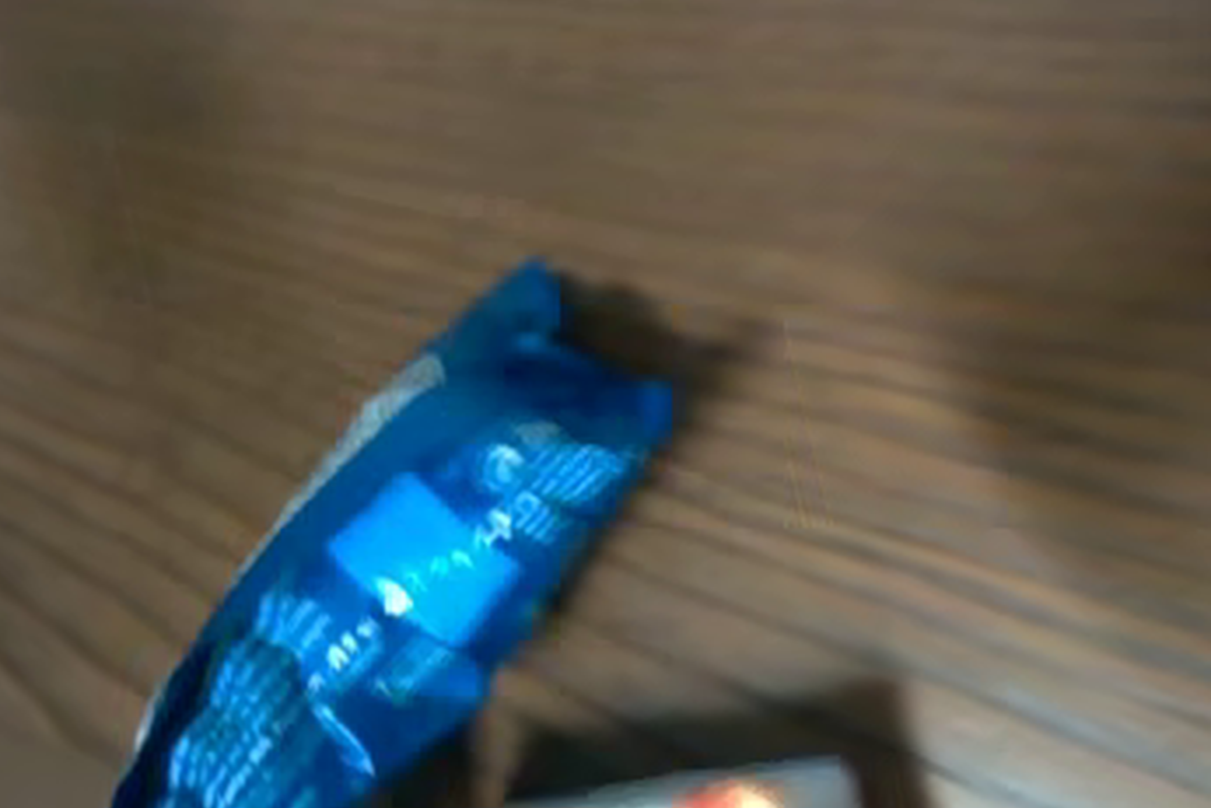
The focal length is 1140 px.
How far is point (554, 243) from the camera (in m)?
0.197
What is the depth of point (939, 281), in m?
0.165
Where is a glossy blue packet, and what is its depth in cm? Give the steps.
Position in the image: (446, 519)
Edges: (261, 549), (476, 705)
Span in the image = sqrt((476 - 261)^2 + (705 - 549)^2) = 266 px
Real span ≈ 4.1 cm
Depth = focal length * real span / span in the image = 1140 * 4.1 / 266 = 17.6 cm
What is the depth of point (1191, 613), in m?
0.148
